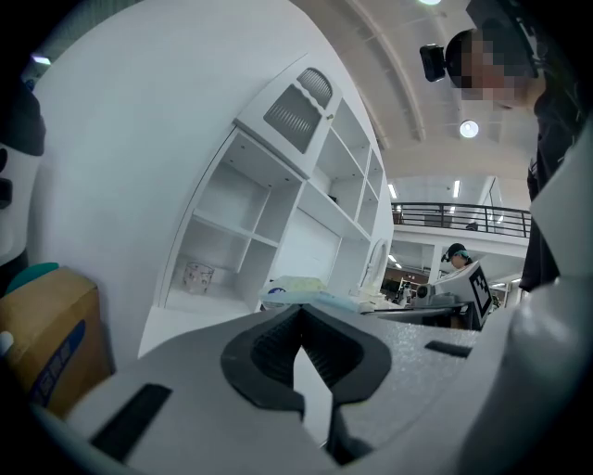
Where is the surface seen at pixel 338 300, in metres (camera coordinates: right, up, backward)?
(0.040, -0.062, -0.128)

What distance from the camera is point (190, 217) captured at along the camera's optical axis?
0.27 meters

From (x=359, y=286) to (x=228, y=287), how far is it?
77.2 centimetres

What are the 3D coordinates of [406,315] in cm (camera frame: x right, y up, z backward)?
(10.1, -7.4, -10.1)

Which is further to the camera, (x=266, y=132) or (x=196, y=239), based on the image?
(x=196, y=239)

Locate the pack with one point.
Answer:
(301, 289)

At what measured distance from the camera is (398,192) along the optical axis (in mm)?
3982

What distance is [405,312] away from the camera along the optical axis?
10.6 centimetres

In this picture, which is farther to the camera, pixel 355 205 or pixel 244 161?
pixel 355 205

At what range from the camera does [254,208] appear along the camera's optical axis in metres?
0.62

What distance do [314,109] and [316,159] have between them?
9.15 inches

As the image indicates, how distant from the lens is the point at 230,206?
550mm

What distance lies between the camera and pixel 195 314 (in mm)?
288

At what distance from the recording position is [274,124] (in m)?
0.36

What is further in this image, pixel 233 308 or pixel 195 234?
pixel 195 234

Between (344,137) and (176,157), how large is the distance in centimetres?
98.9

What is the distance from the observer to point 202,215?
0.29 meters

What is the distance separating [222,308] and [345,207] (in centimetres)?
78.1
